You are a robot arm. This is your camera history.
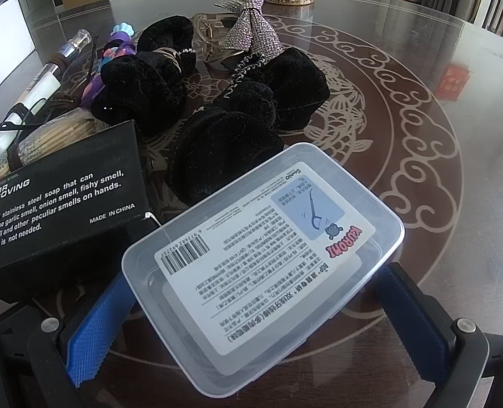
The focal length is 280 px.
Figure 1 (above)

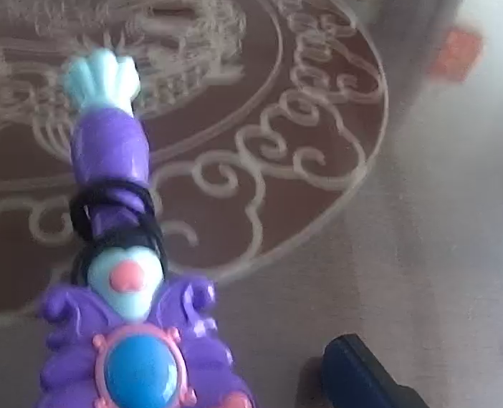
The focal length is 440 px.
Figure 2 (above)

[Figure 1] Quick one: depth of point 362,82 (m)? 0.19 m
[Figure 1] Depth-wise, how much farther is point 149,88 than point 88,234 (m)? 0.04 m
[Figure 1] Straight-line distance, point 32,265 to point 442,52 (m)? 0.41 m
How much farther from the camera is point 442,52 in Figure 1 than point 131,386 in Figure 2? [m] 0.16 m
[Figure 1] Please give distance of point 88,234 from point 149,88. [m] 0.08 m
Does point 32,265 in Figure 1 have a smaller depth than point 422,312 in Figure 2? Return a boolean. True
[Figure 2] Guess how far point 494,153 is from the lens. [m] 0.20 m
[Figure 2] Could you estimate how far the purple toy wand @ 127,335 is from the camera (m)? 0.09 m
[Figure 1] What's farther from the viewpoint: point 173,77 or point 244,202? Point 173,77
